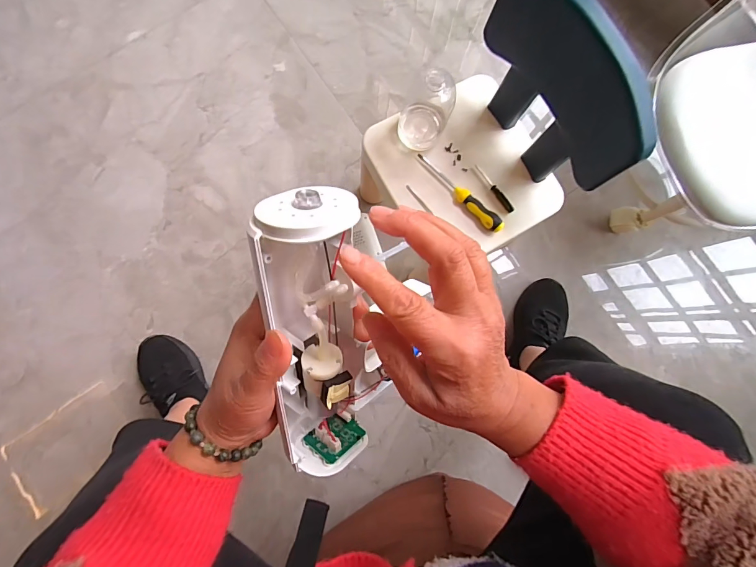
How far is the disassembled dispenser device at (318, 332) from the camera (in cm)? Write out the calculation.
Edges: (294, 188), (340, 471)
Actual size across the line of sight ≈ 19.2 cm
Size in the image = √((340 − 294)² + (471 − 188)²) = 287 px
Focal length ≈ 380 px
Distance = focal length × actual size ÷ size in the image = 380 × 19.2 ÷ 287 = 25.4 cm
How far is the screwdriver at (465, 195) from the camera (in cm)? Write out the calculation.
Edges: (417, 156), (502, 228)
Actual size across the line of sight ≈ 16.2 cm
Size in the image = √((502 − 417)² + (228 − 156)²) = 111 px
Distance = focal length × actual size ÷ size in the image = 380 × 16.2 ÷ 111 = 55.5 cm
